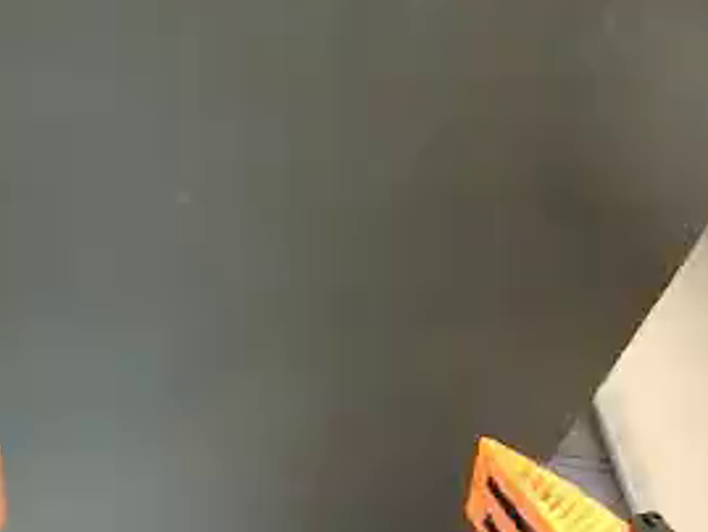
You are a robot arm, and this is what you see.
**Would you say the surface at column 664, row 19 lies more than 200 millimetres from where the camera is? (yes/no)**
Yes.

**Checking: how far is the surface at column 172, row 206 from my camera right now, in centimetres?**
It's about 26 centimetres away.

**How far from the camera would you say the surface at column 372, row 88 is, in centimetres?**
I'd say 27 centimetres.

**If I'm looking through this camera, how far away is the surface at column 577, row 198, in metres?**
The surface at column 577, row 198 sits about 0.38 metres away.

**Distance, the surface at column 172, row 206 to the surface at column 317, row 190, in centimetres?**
Around 7 centimetres, point to point.

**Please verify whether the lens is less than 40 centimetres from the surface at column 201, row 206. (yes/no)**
Yes.

